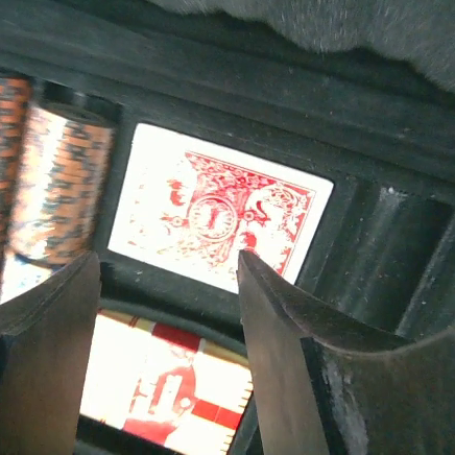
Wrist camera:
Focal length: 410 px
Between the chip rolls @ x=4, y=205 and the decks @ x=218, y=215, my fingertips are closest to the decks.
